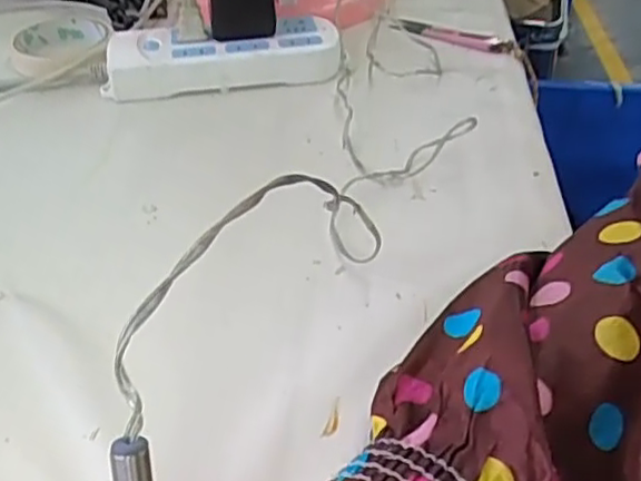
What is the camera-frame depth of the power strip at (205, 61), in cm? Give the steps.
Edges: (106, 67), (340, 47)
Real size parallel to the image plane ≈ 18.9 cm
Size in pixels = √((340 − 106)² + (67 − 47)²) = 235 px
Focal length ≈ 720 px
Depth = focal length × real size ÷ size in pixels = 720 × 18.9 ÷ 235 = 57.9 cm
